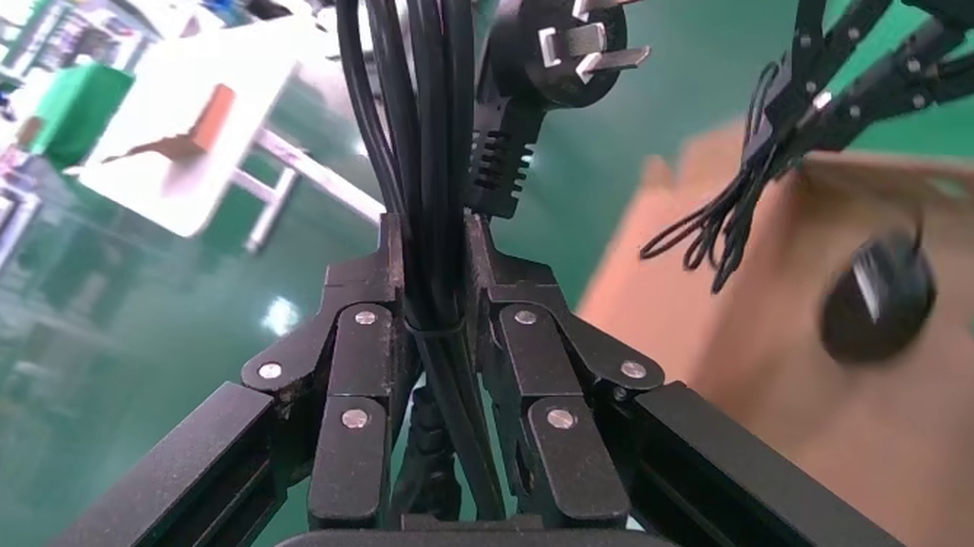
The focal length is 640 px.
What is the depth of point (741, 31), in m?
1.528
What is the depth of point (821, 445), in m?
0.419
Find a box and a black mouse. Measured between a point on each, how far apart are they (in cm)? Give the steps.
Box: pixel (895, 429), depth ~ 39.7 cm
Black mouse: pixel (882, 296), depth ~ 41.0 cm
Difference across the image ~ 8.3 cm
Depth difference = 41.0 - 39.7 = 1.3 cm
Total distance = sqrt(difference across the image**2 + depth difference**2) = sqrt(8.3**2 + 1.3**2) = 8.4 cm
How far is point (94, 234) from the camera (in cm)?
375.4
